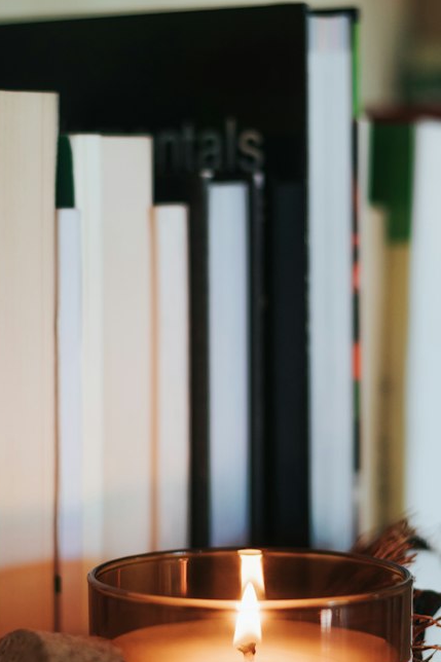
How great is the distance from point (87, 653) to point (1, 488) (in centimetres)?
12

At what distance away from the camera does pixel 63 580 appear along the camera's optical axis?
0.59 metres

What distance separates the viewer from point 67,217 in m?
0.58

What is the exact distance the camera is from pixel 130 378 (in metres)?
0.61

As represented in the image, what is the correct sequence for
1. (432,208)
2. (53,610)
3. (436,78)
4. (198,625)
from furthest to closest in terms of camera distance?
(436,78) > (432,208) > (53,610) > (198,625)

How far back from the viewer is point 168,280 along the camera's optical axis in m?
0.61

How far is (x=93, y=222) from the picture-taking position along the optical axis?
1.94ft

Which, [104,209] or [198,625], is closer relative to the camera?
[198,625]

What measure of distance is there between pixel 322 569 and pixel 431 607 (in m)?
0.05

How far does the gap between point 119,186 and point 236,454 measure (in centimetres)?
12

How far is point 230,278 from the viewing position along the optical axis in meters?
0.62

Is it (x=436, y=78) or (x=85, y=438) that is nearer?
(x=85, y=438)

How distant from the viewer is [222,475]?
2.05 feet

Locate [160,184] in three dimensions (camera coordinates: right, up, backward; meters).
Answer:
(-0.02, 0.06, -0.63)

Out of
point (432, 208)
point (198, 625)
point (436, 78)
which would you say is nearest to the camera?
point (198, 625)

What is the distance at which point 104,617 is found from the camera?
0.50 metres

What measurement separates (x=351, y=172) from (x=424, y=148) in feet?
0.36

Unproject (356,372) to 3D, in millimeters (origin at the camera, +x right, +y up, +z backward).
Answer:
(57, -18, -647)

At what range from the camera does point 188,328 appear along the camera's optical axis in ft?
2.03

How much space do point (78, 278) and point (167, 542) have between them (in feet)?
0.37

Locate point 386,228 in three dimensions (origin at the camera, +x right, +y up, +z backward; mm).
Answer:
(81, 50, -756)

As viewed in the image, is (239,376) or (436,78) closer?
(239,376)
